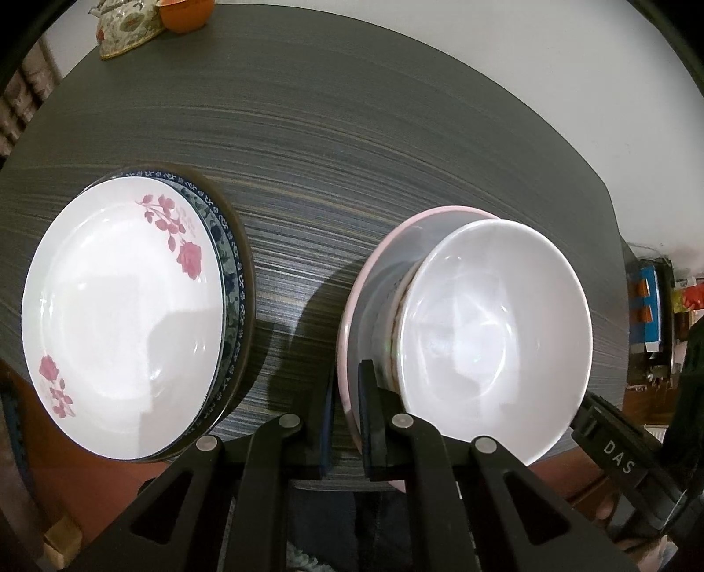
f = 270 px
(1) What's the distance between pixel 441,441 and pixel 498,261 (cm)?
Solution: 9.9
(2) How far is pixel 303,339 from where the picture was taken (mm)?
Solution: 159
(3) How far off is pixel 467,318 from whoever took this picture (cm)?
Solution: 14.4
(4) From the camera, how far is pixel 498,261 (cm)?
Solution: 12.7
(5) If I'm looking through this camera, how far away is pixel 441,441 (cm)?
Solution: 6.7
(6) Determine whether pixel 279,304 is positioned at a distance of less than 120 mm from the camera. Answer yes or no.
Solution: No
